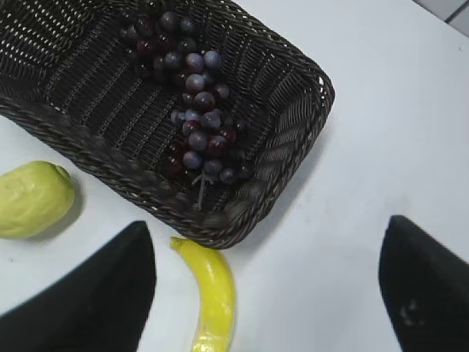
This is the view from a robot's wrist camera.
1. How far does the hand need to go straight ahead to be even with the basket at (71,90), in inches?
That'd be 13.4 in.
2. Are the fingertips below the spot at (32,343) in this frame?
No.
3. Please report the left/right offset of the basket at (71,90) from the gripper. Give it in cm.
20.2 cm left or so.
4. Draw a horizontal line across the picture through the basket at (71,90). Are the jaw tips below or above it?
The jaw tips appear below the basket at (71,90) in the picture.
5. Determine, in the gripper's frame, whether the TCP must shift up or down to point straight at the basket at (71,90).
Go down.
